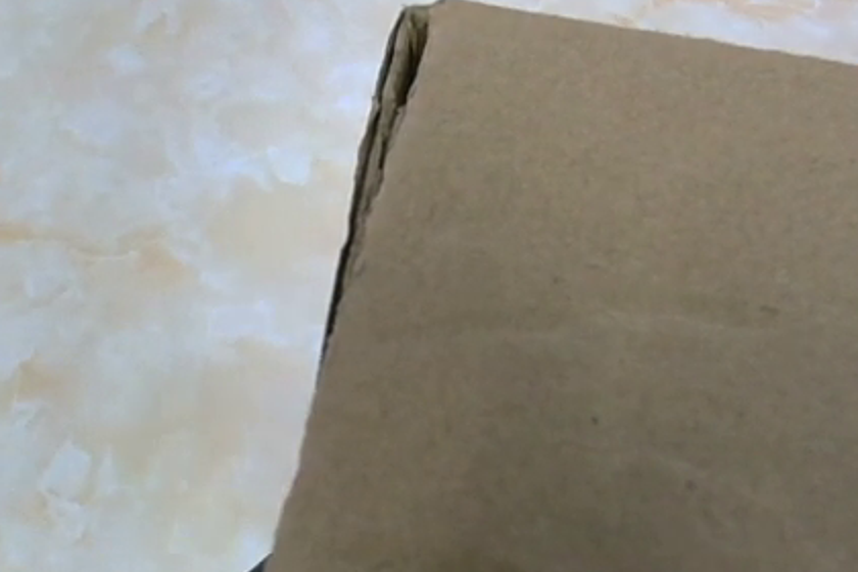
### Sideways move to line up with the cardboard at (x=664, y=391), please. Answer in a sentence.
The left/right displacement of the cardboard relative to the tool tip is 1.0 inches right.

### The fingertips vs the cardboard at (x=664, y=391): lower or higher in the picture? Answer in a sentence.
In the picture, the fingertips appear lower than the cardboard at (x=664, y=391).

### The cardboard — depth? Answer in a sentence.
The estimated depth of the cardboard from the camera is 2.7 inches.

